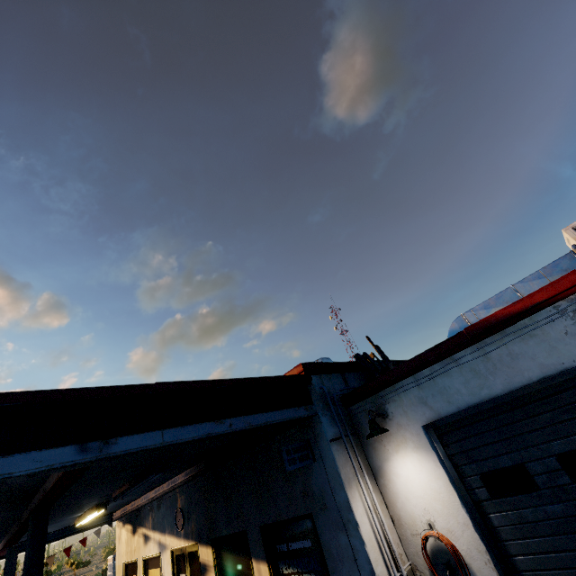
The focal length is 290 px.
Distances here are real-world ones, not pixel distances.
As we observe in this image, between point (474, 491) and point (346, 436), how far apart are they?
217 centimetres

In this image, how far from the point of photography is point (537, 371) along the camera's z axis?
161 inches

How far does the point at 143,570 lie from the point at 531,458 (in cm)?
1283

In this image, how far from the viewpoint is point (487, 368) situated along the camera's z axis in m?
4.53

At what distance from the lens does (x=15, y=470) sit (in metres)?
2.77

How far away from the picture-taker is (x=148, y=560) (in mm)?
10062

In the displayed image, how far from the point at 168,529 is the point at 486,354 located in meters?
10.8

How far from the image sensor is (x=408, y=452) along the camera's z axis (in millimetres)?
5191

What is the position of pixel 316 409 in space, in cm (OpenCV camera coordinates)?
(56, 241, 569)

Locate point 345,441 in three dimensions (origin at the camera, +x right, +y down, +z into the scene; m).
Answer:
(1.09, 2.93, 5.50)

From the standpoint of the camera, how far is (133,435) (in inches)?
139

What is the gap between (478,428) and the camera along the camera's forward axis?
463 centimetres

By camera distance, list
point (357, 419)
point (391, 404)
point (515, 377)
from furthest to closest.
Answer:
1. point (357, 419)
2. point (391, 404)
3. point (515, 377)

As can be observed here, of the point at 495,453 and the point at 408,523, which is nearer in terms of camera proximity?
the point at 495,453

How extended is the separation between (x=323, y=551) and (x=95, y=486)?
4.85 meters

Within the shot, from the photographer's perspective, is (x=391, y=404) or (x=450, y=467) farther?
(x=391, y=404)

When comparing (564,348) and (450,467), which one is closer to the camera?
(564,348)

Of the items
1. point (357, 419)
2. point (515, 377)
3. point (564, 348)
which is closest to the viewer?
point (564, 348)

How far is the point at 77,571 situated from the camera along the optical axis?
5656 centimetres

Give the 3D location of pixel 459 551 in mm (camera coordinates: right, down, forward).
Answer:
(2635, 4045, 4426)

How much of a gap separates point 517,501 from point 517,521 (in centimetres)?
26

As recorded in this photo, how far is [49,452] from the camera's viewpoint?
298 centimetres

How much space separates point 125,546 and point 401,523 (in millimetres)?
12470
